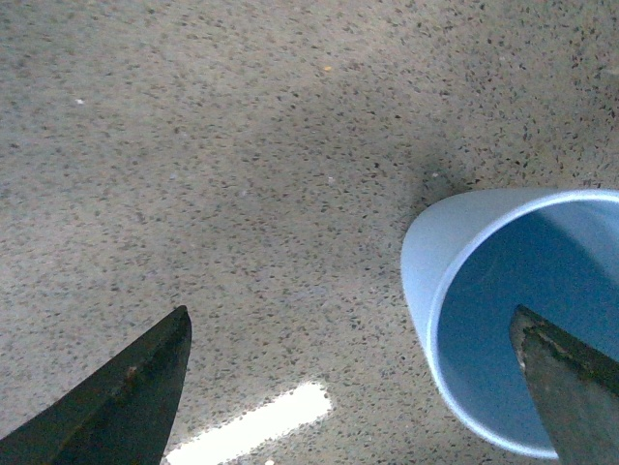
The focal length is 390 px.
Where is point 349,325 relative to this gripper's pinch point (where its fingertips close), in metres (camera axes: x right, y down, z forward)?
(0.013, 0.026, 0.108)

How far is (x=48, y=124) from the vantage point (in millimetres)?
206

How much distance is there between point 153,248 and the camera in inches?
8.34

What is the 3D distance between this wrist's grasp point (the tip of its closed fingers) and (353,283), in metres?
0.105

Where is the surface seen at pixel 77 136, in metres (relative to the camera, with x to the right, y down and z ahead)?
(-0.124, -0.055, 0.206)

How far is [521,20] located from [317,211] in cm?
13.2

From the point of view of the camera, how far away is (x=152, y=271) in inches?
8.41

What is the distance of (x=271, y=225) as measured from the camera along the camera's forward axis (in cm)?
20.5

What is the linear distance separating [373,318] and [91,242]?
0.162m

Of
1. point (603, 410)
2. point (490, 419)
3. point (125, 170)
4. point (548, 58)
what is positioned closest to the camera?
point (603, 410)

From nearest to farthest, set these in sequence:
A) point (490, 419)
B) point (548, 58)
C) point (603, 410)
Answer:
point (603, 410) → point (490, 419) → point (548, 58)

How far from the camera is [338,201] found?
7.87 inches

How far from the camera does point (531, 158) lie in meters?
0.189

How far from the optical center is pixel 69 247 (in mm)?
215

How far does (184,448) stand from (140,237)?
0.129 metres

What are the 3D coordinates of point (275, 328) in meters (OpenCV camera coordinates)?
(-0.019, 0.050, 0.214)

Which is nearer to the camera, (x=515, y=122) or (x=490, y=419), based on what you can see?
(x=490, y=419)

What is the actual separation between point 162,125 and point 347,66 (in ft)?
0.330

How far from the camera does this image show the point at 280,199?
203 millimetres

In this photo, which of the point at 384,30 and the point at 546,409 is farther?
the point at 384,30

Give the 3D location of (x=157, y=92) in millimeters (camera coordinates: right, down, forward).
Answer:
(-79, -76, 200)

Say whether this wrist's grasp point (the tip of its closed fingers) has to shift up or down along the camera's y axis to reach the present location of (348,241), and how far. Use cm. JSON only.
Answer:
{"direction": "up", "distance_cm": 2.0}

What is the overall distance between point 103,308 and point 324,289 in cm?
12.7

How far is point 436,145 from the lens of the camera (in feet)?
0.624

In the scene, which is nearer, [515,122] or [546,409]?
[546,409]

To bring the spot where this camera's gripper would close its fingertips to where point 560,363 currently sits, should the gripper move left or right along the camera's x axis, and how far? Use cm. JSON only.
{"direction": "right", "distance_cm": 4.5}

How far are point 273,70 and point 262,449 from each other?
0.697ft
